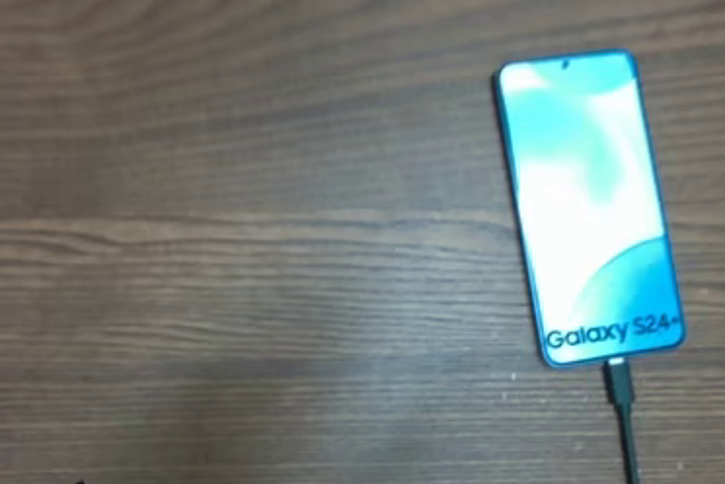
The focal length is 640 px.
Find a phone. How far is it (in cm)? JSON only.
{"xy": [597, 244], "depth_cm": 32.1}
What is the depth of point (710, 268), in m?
0.333
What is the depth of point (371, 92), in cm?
32.5
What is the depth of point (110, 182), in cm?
30.9
